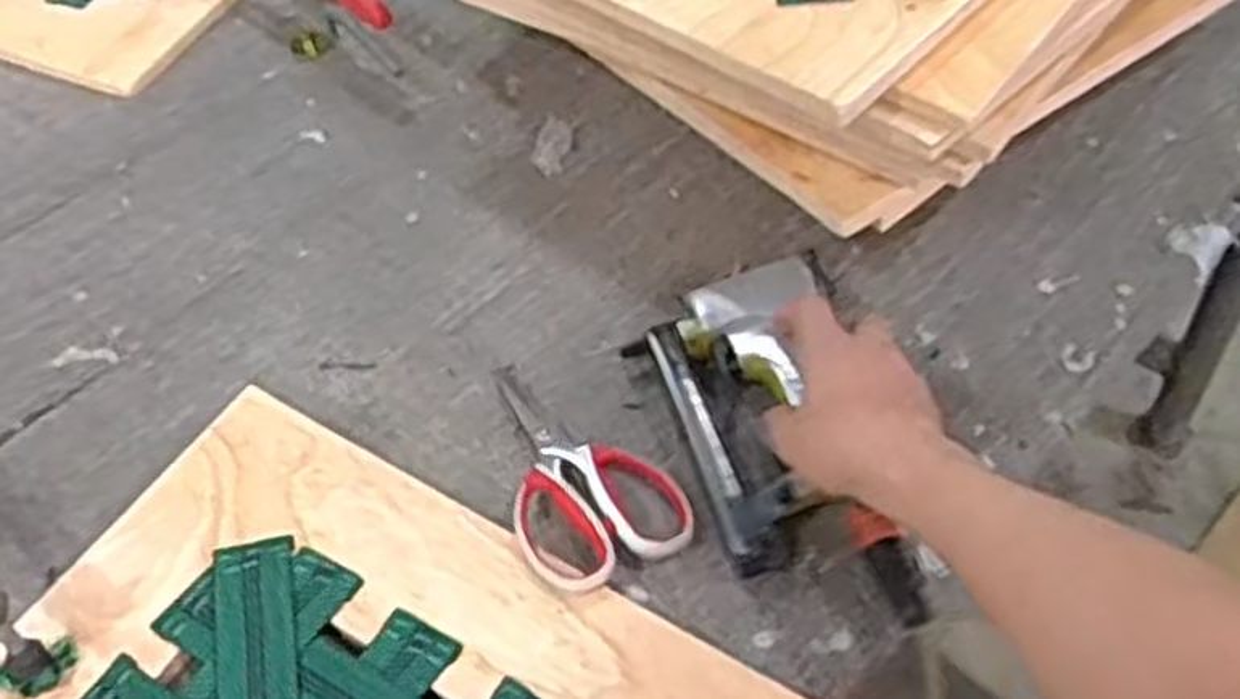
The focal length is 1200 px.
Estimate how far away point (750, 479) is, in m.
0.702
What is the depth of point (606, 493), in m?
0.737
